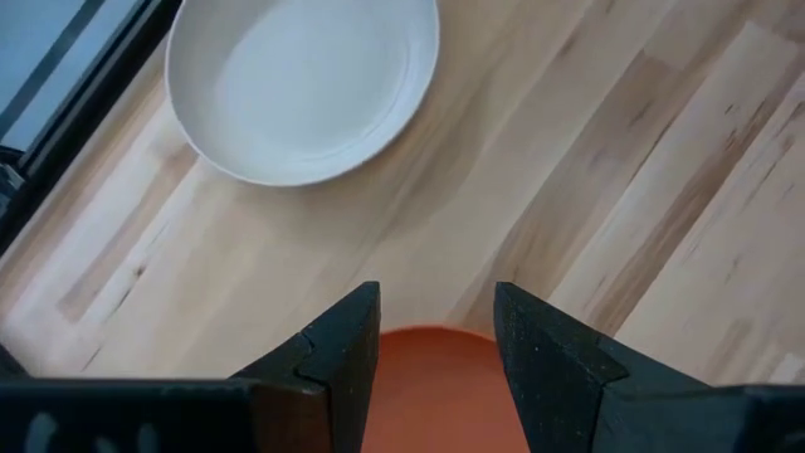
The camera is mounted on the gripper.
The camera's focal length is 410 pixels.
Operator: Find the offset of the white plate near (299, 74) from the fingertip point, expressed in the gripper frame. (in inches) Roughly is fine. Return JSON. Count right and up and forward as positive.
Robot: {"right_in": -4, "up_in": 2, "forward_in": 9}
